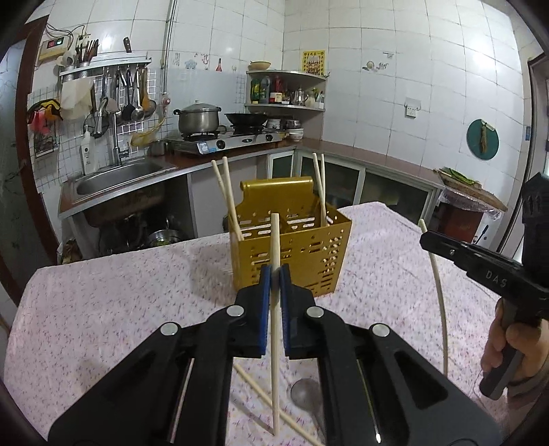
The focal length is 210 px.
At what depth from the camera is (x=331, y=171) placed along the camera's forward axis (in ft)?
4.69

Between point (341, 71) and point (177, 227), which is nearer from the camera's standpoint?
point (177, 227)

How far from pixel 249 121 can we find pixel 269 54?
1.02 meters

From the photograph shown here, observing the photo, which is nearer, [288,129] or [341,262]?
[341,262]

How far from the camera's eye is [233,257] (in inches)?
11.10

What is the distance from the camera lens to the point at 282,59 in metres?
1.79

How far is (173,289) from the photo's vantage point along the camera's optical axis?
0.969ft

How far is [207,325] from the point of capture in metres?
0.07

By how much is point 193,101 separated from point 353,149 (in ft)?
4.31

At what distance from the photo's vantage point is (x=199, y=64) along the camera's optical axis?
117.5 centimetres

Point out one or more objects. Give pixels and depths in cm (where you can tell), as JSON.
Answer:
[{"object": "gold perforated utensil holder", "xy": [292, 247], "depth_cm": 24.4}, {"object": "loose chopstick", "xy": [260, 391], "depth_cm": 17.3}, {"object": "floral tablecloth", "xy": [120, 309], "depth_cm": 23.8}, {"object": "metal spoon", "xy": [305, 395], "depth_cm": 16.6}, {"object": "pale chopstick", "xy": [275, 343]}]

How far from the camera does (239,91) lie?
5.198 ft

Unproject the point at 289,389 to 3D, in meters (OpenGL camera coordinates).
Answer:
(0.016, -0.189, -0.178)

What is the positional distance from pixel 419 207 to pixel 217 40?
75.20 inches

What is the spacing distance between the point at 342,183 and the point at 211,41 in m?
1.48

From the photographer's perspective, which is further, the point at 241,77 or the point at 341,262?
the point at 241,77

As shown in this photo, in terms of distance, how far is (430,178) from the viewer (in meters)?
1.09

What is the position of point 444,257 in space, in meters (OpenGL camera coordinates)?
(0.156, -0.035, -0.146)
